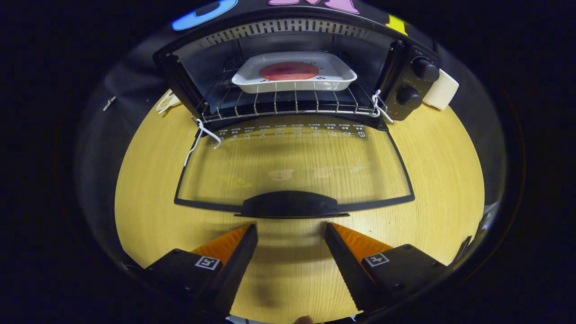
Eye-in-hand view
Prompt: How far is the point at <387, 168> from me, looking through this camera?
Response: roughly 18.4 centimetres

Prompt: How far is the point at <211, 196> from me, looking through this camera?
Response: roughly 17.4 centimetres

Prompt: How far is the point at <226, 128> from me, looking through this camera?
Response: roughly 21.9 centimetres

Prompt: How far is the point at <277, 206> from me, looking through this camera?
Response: roughly 16.8 centimetres

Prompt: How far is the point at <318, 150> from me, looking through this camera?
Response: roughly 20.3 centimetres

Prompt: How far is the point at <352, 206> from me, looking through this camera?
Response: roughly 16.6 centimetres

